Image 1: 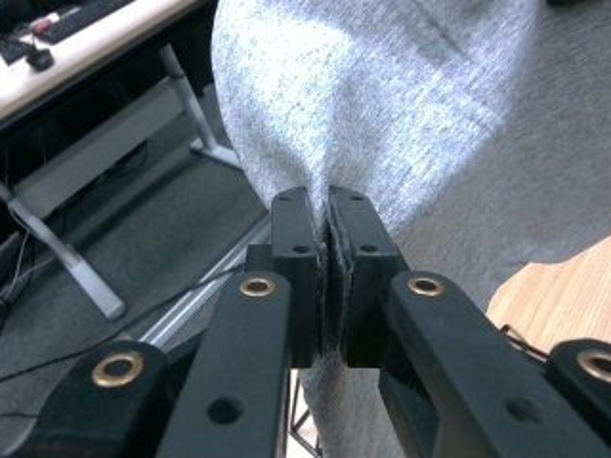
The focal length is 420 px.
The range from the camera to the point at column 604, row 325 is 15 in.
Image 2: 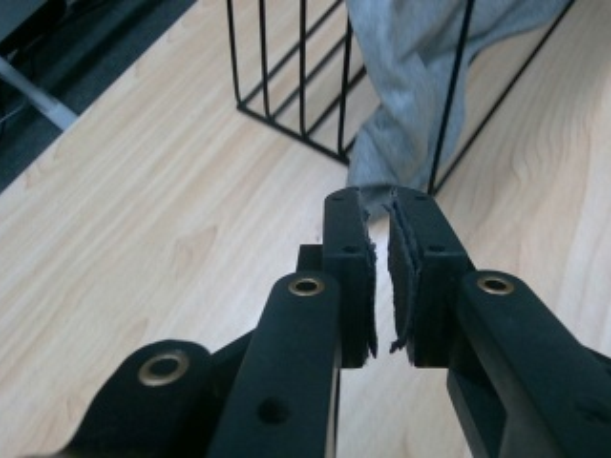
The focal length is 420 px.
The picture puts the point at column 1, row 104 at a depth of 64 in.
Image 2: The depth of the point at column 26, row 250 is 12 in.
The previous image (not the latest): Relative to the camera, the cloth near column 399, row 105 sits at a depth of 5 in.
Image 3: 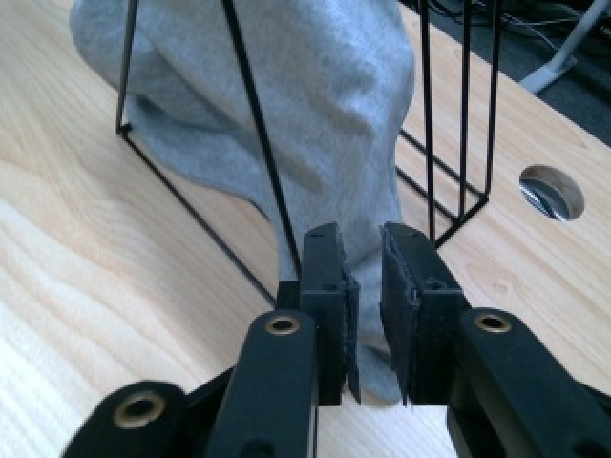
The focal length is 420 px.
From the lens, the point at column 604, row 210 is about 11 in away.
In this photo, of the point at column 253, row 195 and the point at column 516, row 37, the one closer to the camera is the point at column 253, row 195.
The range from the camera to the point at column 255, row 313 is 9 in.
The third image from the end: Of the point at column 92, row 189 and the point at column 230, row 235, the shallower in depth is the point at column 230, row 235.
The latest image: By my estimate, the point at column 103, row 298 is 9 in from the camera.
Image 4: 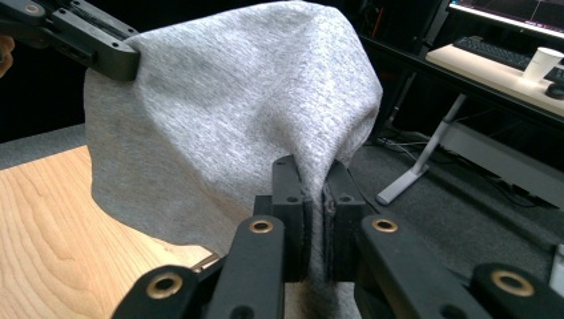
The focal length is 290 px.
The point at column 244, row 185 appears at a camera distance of 5 in.
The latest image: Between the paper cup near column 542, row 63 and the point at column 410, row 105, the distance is 37 in.
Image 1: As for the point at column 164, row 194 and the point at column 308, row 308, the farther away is the point at column 164, row 194.
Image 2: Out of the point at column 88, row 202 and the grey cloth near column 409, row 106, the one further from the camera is the point at column 88, row 202.
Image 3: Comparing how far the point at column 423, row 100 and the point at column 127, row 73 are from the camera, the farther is the point at column 423, row 100.
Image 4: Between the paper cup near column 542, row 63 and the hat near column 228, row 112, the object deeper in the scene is the paper cup.
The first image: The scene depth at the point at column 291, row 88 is 5 in.
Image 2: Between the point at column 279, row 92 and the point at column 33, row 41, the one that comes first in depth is the point at column 279, row 92.
